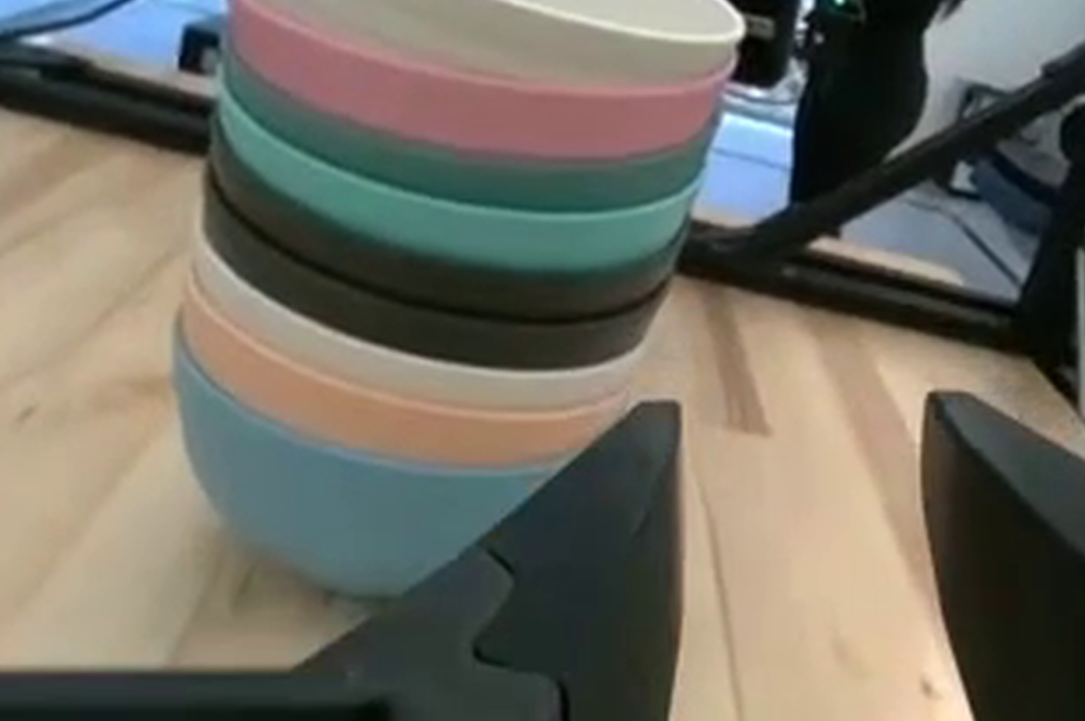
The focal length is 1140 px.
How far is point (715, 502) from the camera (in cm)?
50.3
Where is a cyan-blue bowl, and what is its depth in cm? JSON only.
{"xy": [369, 519], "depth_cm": 32.8}
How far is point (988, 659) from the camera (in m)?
0.09
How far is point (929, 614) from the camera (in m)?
0.47
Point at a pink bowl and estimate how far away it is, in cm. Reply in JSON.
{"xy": [414, 99], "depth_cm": 27.0}
